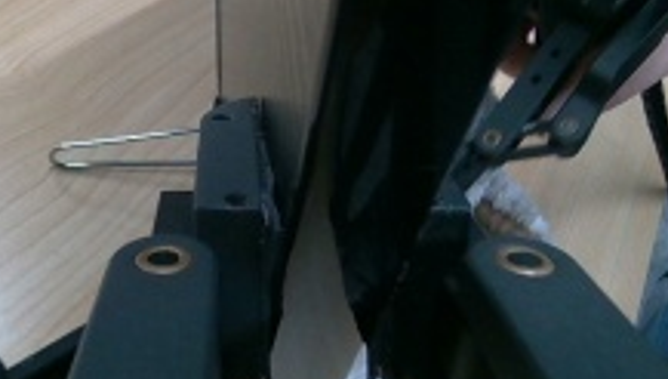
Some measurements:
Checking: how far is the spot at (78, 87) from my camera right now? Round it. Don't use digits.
Twenty-nine centimetres
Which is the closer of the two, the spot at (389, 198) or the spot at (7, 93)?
The spot at (389, 198)
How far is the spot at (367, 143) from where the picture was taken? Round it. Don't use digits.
Seven centimetres
